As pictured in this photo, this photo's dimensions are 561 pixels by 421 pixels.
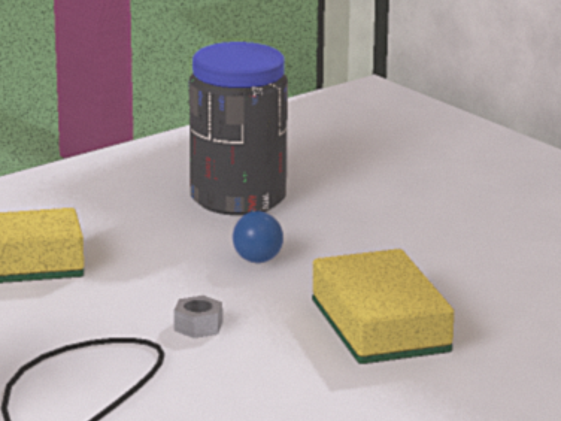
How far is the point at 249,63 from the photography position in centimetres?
161.0

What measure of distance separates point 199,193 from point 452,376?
0.340m

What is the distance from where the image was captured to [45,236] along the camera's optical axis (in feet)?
4.977

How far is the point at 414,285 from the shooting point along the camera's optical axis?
56.96 inches

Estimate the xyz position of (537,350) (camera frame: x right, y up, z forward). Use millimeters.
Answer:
(183, -99, 1432)

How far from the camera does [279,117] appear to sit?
162.5 centimetres

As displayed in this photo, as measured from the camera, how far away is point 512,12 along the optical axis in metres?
1.834

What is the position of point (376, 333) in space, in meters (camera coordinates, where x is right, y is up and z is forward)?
(0.067, -0.085, 1.401)

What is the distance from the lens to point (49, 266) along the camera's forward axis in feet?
5.004

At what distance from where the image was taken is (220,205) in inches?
64.49

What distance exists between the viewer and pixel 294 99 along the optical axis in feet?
6.226
